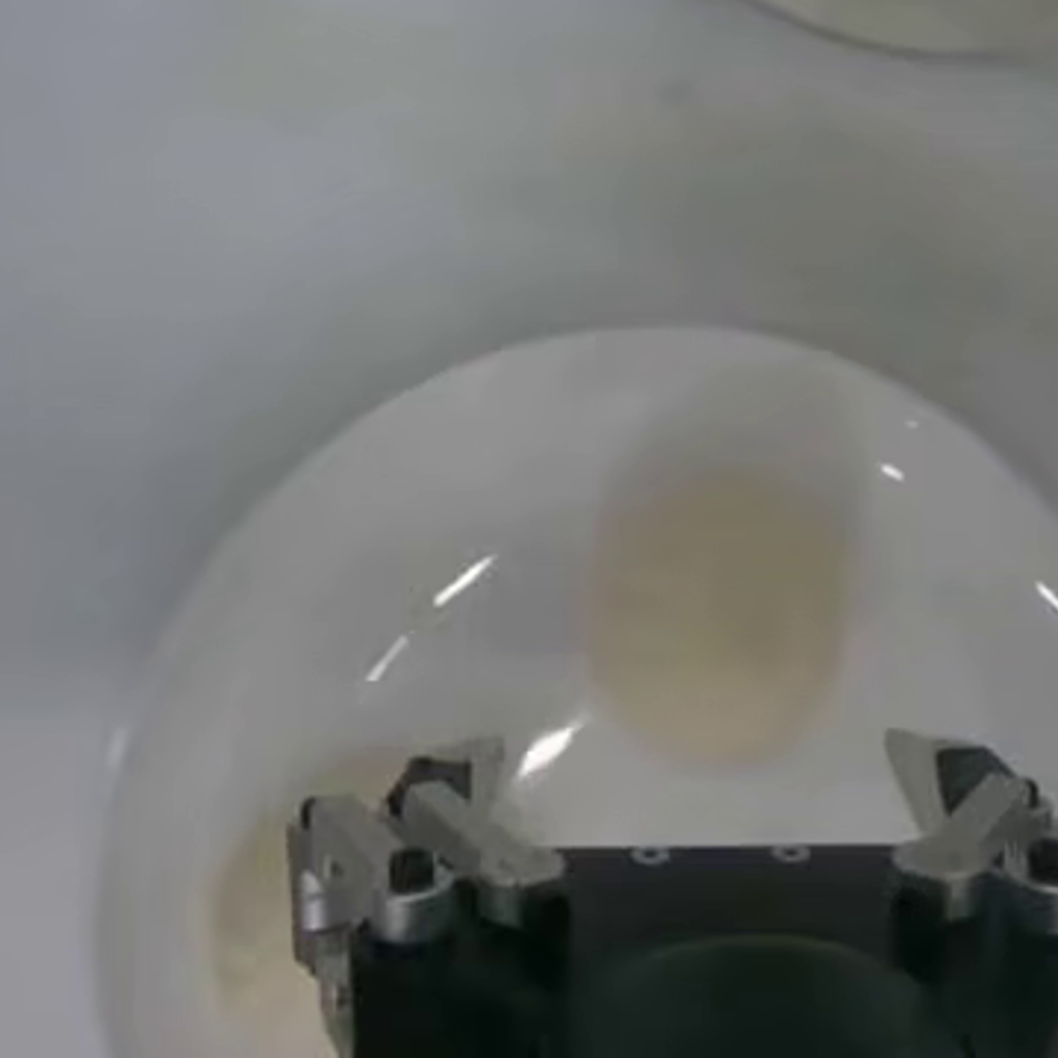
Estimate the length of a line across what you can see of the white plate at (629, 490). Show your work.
Real size ≈ 28.3 cm
Opposite edges: (119, 788), (1049, 515)
Size in pixels = √((1049 − 119)² + (788 − 515)²) = 969 px
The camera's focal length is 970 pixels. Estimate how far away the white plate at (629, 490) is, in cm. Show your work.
Depth = focal length × real size ÷ size in pixels = 970 × 28.3 ÷ 969 = 28.3 cm
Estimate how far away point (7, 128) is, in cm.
25.6
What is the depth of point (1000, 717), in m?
0.314
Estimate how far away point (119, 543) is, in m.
0.264
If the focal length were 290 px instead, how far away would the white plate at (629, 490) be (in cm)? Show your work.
Depth = focal length × real size ÷ size in pixels = 290 × 28.3 ÷ 969 = 8.5 cm
